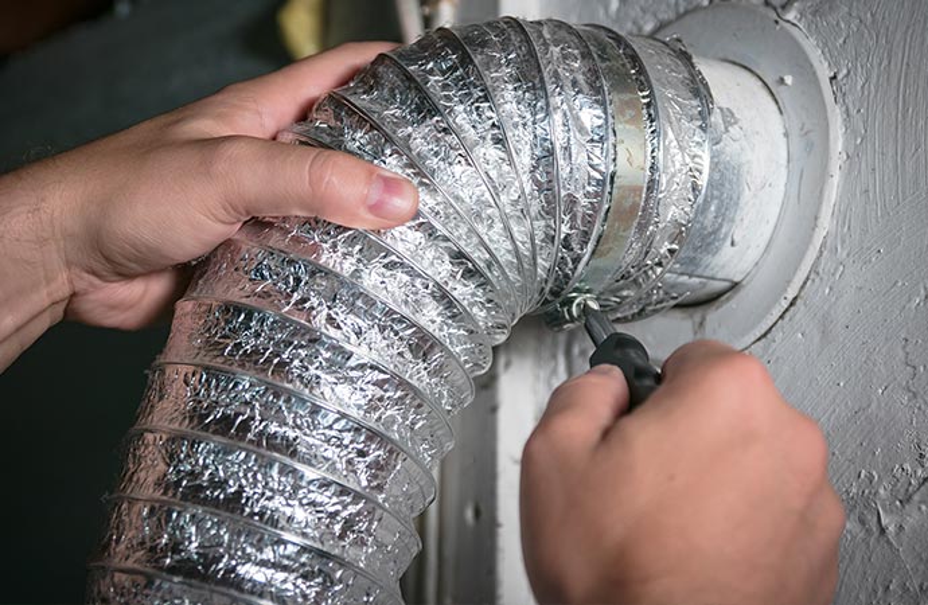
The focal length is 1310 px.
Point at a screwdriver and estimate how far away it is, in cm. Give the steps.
Pixel: (620, 354)
Endpoints: (584, 301), (650, 394)
Size in pixels = sqrt((650 - 584)**2 + (394 - 301)**2) = 114 px
Physical size ~ 4.0 cm
Distance = focal length * physical size / size in pixels = 1310 * 4.0 / 114 = 46.0 cm
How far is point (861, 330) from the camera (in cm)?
48.7
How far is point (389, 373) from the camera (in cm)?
44.2
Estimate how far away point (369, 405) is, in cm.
44.1
